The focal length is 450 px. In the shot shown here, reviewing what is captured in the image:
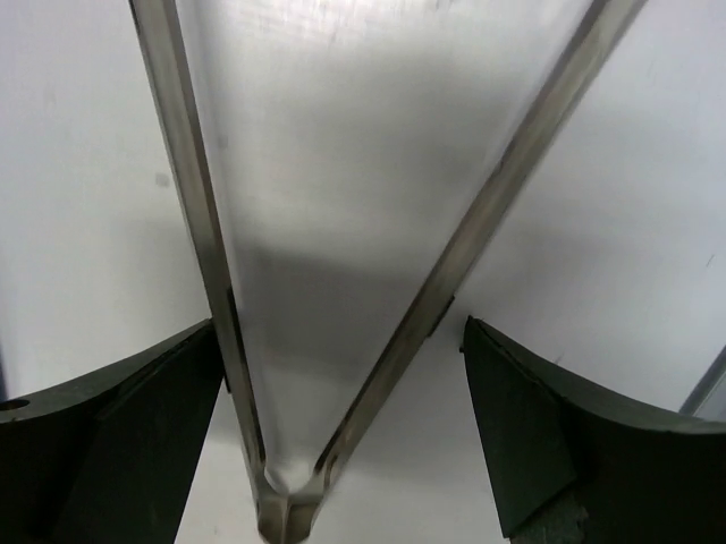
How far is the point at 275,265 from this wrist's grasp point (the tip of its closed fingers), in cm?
3.1

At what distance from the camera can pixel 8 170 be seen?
0.129 meters

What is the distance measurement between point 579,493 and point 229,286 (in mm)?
111

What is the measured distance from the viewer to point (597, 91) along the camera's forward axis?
0.119 meters

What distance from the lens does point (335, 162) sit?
12.7 centimetres

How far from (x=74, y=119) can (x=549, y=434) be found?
0.143 metres

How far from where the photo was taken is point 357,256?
0.140m

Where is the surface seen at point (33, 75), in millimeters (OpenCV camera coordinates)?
(-88, -55, 118)

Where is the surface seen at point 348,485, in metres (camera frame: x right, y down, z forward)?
(-0.006, 0.087, 0.186)

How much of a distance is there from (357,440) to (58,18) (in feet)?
0.532

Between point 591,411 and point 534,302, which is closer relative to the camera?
point 591,411

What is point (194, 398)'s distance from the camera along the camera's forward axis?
12.4 centimetres

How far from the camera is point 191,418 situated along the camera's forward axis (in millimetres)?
121

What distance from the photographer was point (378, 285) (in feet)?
0.472

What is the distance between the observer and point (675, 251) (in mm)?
139

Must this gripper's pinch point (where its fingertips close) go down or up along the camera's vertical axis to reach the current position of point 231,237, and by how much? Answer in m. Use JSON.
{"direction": "up", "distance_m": 0.029}

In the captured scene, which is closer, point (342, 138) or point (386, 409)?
point (342, 138)

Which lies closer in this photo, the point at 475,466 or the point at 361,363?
the point at 361,363

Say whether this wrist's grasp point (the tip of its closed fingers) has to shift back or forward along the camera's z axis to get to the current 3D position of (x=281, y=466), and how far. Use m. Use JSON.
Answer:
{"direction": "forward", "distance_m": 0.031}

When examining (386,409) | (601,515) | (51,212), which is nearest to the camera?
(601,515)

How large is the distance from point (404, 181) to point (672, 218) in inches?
3.27

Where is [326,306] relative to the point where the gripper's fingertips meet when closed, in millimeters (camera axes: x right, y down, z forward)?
(-6, -7, -2)

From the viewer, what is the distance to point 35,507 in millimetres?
66

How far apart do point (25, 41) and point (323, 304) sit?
0.108 metres

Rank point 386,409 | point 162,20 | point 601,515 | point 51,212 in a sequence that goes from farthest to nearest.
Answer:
point 386,409 > point 51,212 > point 162,20 > point 601,515

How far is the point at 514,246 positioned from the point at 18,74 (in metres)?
0.148

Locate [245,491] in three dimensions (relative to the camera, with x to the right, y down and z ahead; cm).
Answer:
(-5.0, 9.1, 18.8)
